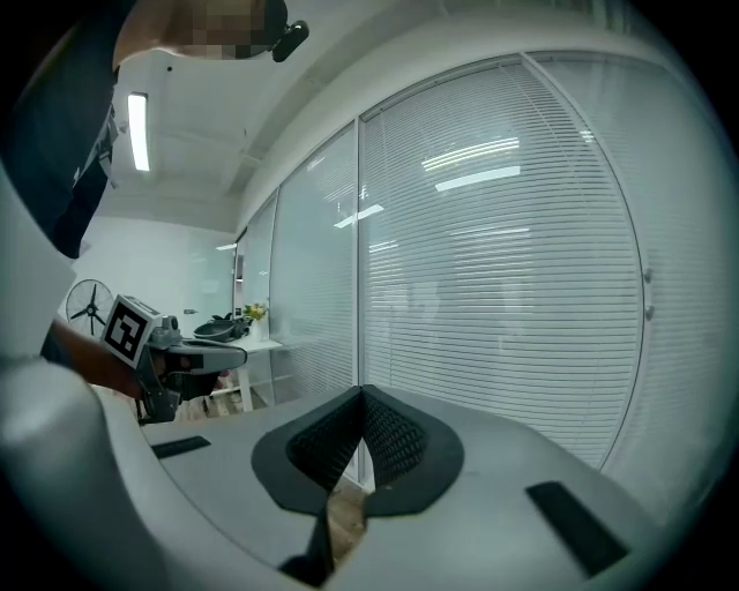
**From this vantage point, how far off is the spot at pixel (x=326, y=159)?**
Maybe 943 millimeters.

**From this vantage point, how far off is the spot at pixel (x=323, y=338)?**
Maybe 910 millimeters.

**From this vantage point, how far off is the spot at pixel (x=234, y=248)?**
Maybe 2174 millimeters.

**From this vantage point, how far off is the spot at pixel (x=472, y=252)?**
Maybe 489 millimeters.

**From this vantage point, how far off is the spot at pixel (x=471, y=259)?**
Maybe 491 millimeters.

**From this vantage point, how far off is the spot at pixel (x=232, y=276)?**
Maybe 2185 millimeters.

